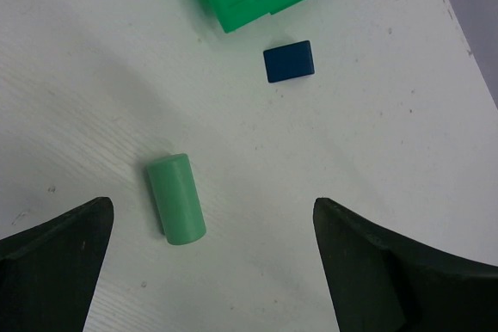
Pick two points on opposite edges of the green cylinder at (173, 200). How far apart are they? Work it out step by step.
Real span ~ 2.9 cm
Endpoints: (155, 205), (197, 194)
Apparent span = sqrt((197 - 155)**2 + (205 - 194)**2) = 43 px
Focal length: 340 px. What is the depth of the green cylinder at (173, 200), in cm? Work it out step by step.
Depth = focal length * real span / apparent span = 340 * 2.9 / 43 = 22.9 cm
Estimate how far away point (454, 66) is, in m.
0.52
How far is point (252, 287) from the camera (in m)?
0.29
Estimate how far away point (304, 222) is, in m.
0.33
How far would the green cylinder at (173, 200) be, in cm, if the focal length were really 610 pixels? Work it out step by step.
Depth = focal length * real span / apparent span = 610 * 2.9 / 43 = 41.1 cm
